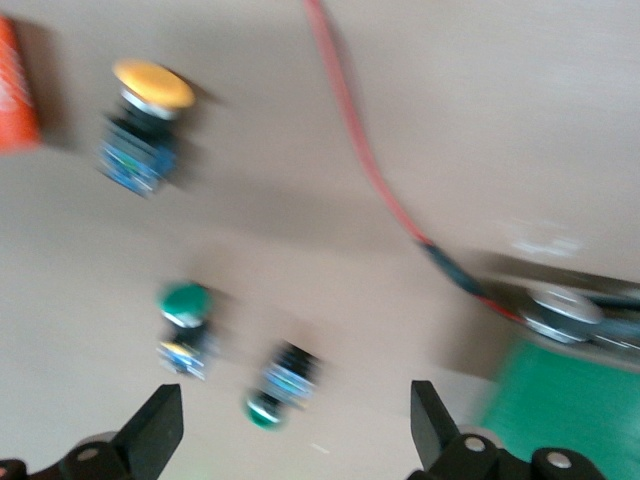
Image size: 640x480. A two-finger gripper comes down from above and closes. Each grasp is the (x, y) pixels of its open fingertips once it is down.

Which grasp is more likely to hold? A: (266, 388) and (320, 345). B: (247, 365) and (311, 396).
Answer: B

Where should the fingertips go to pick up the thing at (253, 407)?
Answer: [[252, 365], [309, 394]]

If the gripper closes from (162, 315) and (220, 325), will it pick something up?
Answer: Yes

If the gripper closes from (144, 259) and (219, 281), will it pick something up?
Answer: No

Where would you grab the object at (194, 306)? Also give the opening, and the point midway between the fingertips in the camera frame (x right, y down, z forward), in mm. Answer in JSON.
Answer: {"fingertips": [[158, 323], [226, 328]], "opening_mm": 67, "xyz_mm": [-117, 73, 344]}

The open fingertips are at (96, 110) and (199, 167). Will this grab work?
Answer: Yes

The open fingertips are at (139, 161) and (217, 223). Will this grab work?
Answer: No

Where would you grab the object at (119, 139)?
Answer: [[109, 108], [189, 150]]

